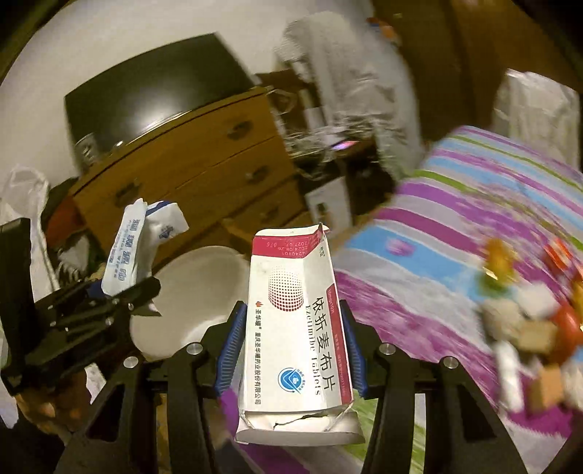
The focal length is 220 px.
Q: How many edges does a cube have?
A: 12 edges
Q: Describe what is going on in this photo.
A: A black gripper holds a white and dark red package in front of the camera. Behind it are a wooden chest of drawers with a dark screen on top, a round white container, and a striped surface with colourful items on it. Another black device at the left edge is next to a crumpled white item.
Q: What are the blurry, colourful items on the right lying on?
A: A striped, multicoloured cloth
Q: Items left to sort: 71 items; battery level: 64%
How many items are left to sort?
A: 71 items
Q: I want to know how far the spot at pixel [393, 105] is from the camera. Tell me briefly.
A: About 114.4 centimeters.
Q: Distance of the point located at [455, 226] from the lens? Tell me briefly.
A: Looks like 31.5 centimeters.
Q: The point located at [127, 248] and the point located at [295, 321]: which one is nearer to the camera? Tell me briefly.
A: The point located at [295, 321], I think.
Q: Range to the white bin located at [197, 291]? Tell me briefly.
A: Looks like 47.5 centimeters.
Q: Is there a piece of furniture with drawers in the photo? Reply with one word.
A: Yes
